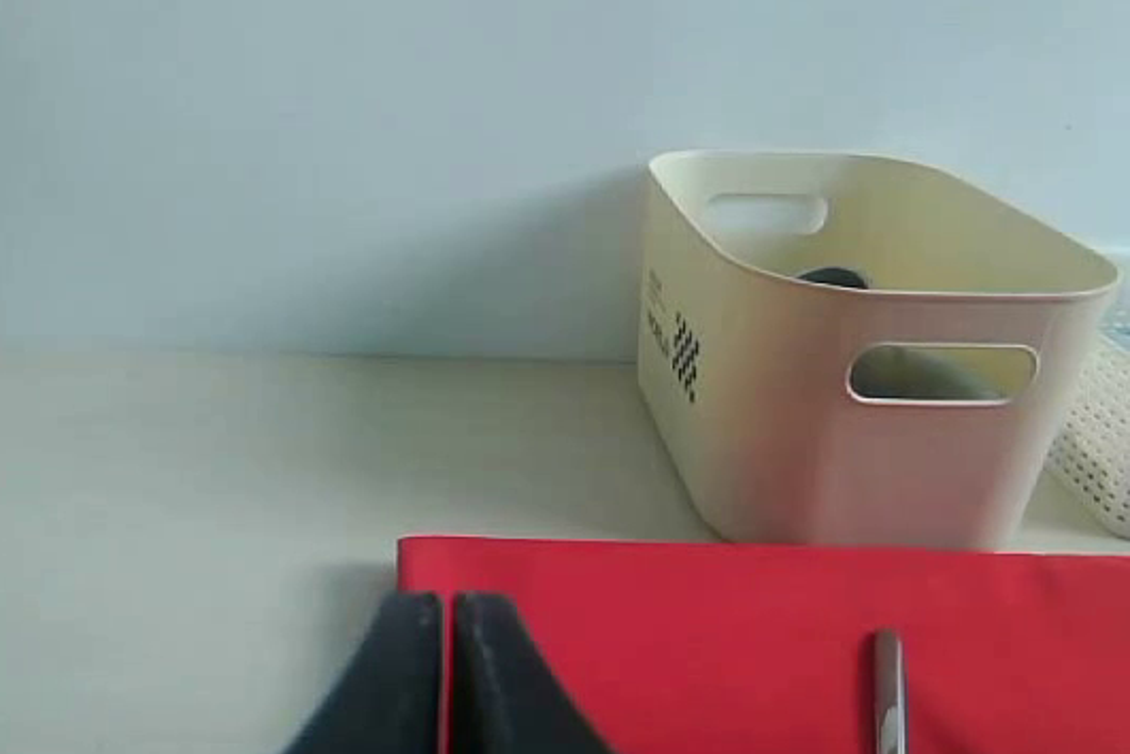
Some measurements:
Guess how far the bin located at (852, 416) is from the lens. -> 468mm
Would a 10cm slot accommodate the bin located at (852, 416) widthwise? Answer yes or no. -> No
